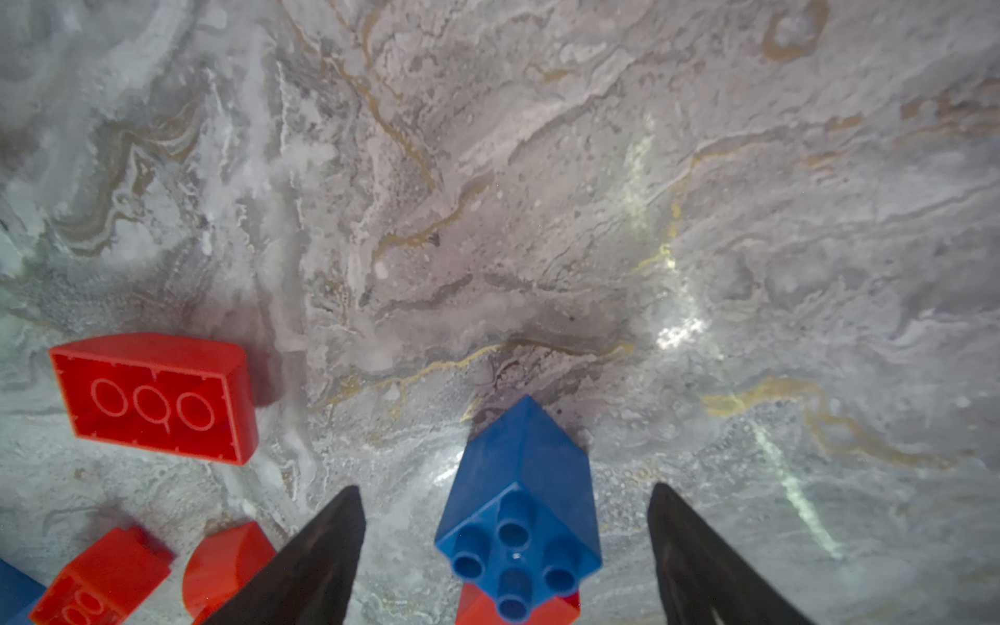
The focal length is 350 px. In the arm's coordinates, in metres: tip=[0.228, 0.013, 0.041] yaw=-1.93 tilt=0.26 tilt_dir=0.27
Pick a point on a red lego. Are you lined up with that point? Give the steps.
Red lego: pixel (154, 391)
Where the gripper would land: (499, 505)
Offset right in the picture ≈ -0.115 m
Offset up in the picture ≈ 0.019 m
Picture right, in the arm's axes = (cos(yaw), sin(yaw)) = (cos(-1.93), sin(-1.93)) = (-0.352, -0.936)
Picture up, in the arm's axes = (-sin(yaw), cos(yaw)) = (0.936, -0.352)
Move = offset right · picture right + offset up · picture up = -0.115 · (-0.352, -0.936) + 0.019 · (0.936, -0.352) = (0.058, 0.101) m
Goal = tip + move = (0.228, 0.013) + (0.058, 0.101) = (0.286, 0.114) m
Length of the move = √(0.058² + 0.101²) = 0.116 m
Lined up (within 0.02 m)? 0.116 ≥ 0.02, so no
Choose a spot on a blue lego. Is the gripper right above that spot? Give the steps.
Blue lego: pixel (519, 543)
Where the gripper would land: (499, 505)
Offset right in the picture ≈ 0.006 m
Offset up in the picture ≈ 0.003 m
Picture right, in the arm's axes = (cos(yaw), sin(yaw)) = (cos(-1.93), sin(-1.93)) = (-0.352, -0.936)
Picture up, in the arm's axes = (-sin(yaw), cos(yaw)) = (0.936, -0.352)
Move = offset right · picture right + offset up · picture up = 0.006 · (-0.352, -0.936) + 0.003 · (0.936, -0.352) = (0.001, -0.007) m
Goal = tip + move = (0.228, 0.013) + (0.001, -0.007) = (0.229, 0.006) m
Length of the move = √(0.001² + (-0.007)²) = 0.007 m
Lined up (within 0.02 m)? 0.007 < 0.02, so yes
